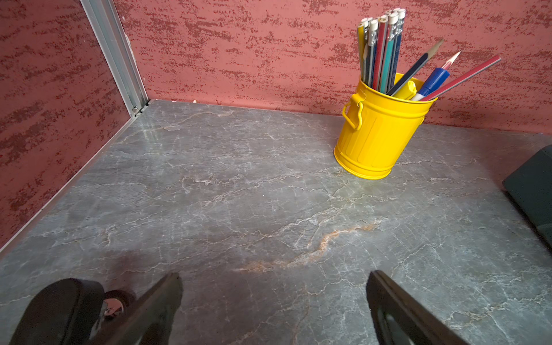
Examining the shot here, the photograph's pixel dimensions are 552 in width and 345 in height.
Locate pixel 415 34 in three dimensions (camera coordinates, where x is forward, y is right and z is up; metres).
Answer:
(0.350, 0.256, 0.233)

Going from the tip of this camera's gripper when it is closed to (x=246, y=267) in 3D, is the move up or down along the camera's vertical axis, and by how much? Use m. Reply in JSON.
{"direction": "down", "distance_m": 0.038}

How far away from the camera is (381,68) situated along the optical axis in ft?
0.696

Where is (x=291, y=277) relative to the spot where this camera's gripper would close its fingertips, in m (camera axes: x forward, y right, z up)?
(0.091, 0.017, -0.045)

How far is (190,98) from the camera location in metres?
0.438

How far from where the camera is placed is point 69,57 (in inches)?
11.36

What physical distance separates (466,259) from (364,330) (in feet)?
0.500

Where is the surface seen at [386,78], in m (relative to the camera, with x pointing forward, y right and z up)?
(0.219, 0.127, 0.099)

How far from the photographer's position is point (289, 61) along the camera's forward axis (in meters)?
0.383

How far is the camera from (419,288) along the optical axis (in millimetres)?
190

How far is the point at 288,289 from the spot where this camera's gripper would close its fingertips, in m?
0.099

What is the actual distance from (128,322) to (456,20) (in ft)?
1.780

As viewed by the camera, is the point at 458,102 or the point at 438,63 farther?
the point at 458,102

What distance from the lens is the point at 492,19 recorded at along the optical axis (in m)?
0.334

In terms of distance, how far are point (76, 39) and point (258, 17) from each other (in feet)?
0.943

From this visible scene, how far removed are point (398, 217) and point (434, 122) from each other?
1.179 ft

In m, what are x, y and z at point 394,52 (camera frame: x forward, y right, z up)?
(0.201, 0.125, 0.116)

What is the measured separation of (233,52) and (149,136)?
0.695 ft

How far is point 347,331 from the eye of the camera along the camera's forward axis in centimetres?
16.1

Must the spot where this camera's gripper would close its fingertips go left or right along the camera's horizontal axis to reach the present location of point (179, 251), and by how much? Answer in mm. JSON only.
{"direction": "left", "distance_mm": 95}

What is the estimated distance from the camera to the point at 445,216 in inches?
10.03

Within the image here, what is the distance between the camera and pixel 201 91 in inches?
16.80

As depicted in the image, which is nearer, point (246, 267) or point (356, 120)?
point (246, 267)

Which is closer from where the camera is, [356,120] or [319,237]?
[319,237]

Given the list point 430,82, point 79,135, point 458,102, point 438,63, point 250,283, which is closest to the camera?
point 250,283

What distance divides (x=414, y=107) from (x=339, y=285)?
7.73 inches

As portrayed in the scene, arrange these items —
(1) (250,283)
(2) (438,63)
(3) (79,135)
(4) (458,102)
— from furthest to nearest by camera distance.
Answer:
(4) (458,102) → (2) (438,63) → (3) (79,135) → (1) (250,283)
